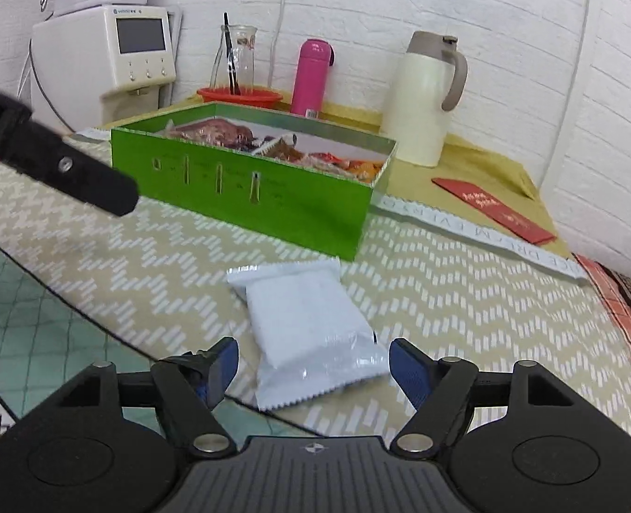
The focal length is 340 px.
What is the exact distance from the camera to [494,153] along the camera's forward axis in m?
0.663

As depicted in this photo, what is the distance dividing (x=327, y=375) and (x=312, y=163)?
22.2 centimetres

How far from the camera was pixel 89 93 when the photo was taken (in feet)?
2.116

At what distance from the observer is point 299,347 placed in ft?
0.581

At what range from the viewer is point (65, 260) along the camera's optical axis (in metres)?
0.226

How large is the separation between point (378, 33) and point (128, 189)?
71.1cm

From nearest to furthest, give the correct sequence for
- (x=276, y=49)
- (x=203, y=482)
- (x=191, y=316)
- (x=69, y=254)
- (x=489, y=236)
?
(x=203, y=482), (x=191, y=316), (x=69, y=254), (x=489, y=236), (x=276, y=49)

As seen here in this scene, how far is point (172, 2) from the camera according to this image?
2.327 feet

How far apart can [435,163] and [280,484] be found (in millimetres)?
675

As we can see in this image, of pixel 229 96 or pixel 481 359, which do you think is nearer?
pixel 481 359

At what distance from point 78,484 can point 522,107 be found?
2.712 ft

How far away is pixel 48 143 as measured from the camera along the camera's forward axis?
9.2 centimetres

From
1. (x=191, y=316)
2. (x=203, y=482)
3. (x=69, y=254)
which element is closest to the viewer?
(x=203, y=482)

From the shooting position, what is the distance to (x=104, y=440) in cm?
5.0

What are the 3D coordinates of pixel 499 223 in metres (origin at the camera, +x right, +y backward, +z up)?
(0.263, -0.444, 0.048)

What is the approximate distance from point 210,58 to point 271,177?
0.710 metres

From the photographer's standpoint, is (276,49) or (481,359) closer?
(481,359)

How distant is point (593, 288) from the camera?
0.331 metres

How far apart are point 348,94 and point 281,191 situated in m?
0.550

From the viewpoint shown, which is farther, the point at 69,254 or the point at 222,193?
the point at 222,193

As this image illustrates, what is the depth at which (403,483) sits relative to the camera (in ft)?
0.144

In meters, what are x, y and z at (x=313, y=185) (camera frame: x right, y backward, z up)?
(-0.002, -0.267, 0.056)

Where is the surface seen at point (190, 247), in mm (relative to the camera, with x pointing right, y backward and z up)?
(-103, -272, 7)
